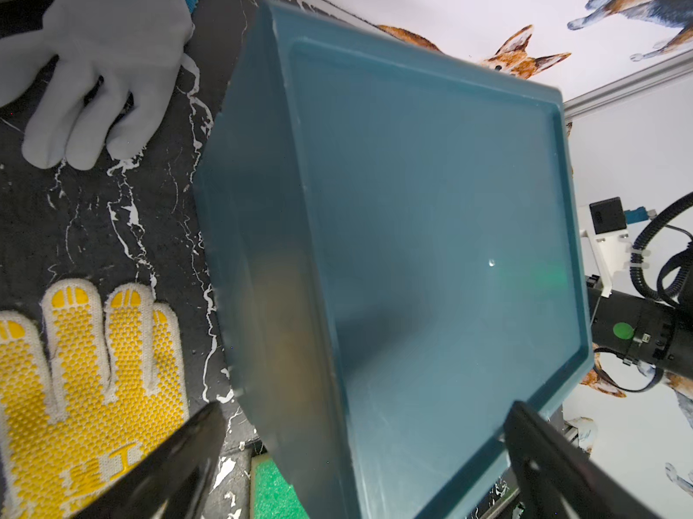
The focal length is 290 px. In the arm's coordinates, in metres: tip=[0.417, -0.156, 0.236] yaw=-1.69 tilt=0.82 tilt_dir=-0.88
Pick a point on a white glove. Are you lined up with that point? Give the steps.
White glove: pixel (115, 39)
Where the gripper would land, going straight down: (368, 417)
Offset right in the picture ~ -0.090 m
Offset up in the picture ~ 0.211 m
Picture right, in the arm's axes = (cos(yaw), sin(yaw)) = (cos(-1.69), sin(-1.69)) = (-0.119, -0.993)
Picture up, in the arm's axes = (-sin(yaw), cos(yaw)) = (0.993, -0.119)
Move = offset right * picture right + offset up * picture up = -0.090 * (-0.119, -0.993) + 0.211 * (0.993, -0.119) = (0.220, 0.064) m
Target = tip + move = (0.417, -0.156) + (0.220, 0.064) = (0.637, -0.092) m
Distance to move = sqrt(0.220**2 + 0.064**2) = 0.229 m
Lined up (within 0.02 m)? 0.229 >= 0.02, so no
